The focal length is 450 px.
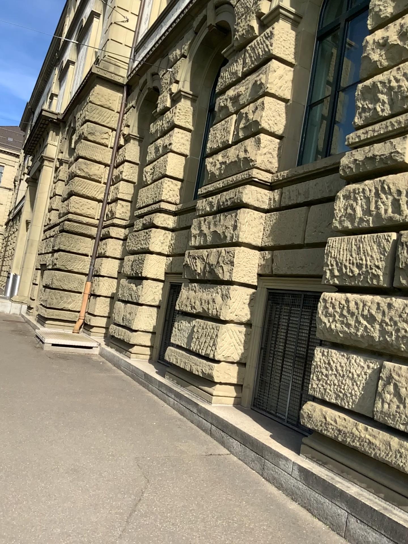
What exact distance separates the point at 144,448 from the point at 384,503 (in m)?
2.15

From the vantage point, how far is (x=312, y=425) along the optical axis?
3.91 meters

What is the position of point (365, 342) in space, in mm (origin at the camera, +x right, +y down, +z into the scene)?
(1310, 614, 3652)

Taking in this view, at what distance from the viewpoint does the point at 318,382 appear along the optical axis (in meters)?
4.00

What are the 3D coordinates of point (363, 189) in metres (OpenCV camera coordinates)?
(1.39, -0.67, 3.92)

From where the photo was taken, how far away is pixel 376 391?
11.3 ft

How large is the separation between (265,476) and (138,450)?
3.90ft

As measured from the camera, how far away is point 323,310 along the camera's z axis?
13.4ft

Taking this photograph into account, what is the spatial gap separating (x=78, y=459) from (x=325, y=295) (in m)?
2.58

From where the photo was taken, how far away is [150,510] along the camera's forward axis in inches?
128

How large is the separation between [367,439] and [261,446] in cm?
128

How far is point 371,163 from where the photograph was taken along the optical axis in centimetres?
400

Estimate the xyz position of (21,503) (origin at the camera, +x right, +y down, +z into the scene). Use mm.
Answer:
(-1244, 1624, 3092)

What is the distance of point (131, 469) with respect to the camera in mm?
3820

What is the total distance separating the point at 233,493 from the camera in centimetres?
372

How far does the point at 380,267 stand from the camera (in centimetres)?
363
